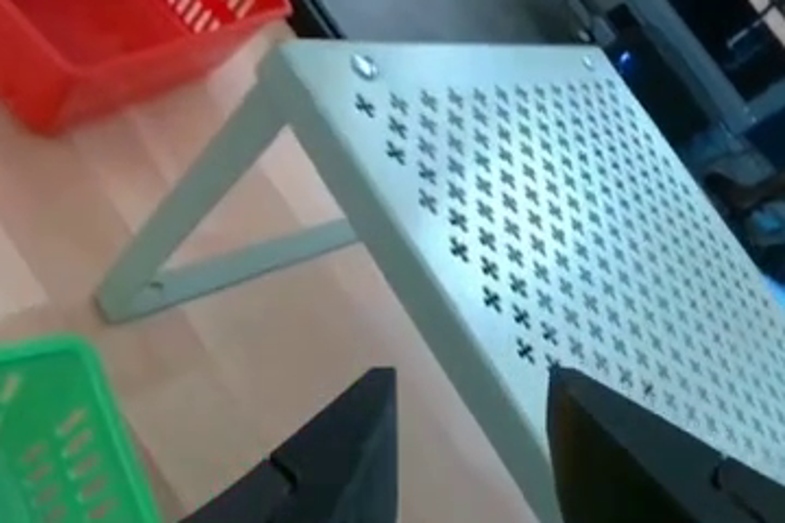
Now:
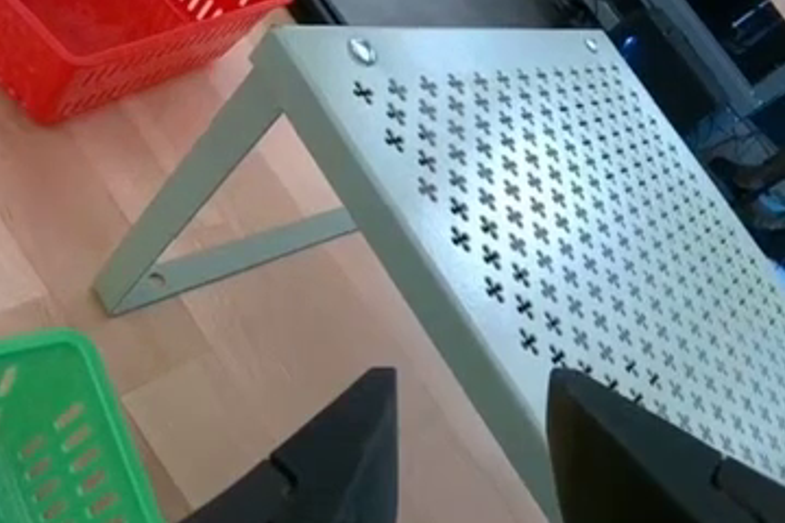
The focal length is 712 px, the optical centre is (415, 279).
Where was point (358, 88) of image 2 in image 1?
[360, 102]
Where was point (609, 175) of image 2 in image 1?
[605, 189]
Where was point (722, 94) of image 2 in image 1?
[716, 111]
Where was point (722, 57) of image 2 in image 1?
[717, 75]
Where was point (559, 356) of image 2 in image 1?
[555, 365]
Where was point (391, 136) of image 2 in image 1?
[392, 149]
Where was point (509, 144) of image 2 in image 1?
[507, 158]
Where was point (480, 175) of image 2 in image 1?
[479, 188]
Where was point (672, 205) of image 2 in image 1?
[667, 219]
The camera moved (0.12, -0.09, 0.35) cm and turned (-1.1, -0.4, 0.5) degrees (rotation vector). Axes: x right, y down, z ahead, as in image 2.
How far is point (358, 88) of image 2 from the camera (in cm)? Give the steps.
Same point in image 1: (360, 102)
Lens distortion: small
Without the rotation = (360, 102) rotated by (1.1, 0.4, -0.5) degrees = (363, 88)
Parallax in x = 363 - 358 = 5 px, too small to triangulate
Estimated depth ~ 19.5 cm
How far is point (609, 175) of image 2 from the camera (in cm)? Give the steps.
Same point in image 1: (605, 189)
Lens distortion: small
Without the rotation = (605, 189) rotated by (1.1, 0.4, -0.5) degrees = (610, 173)
Parallax in y = 173 - 175 = -2 px, too small to triangulate
Estimated depth ~ 27.9 cm
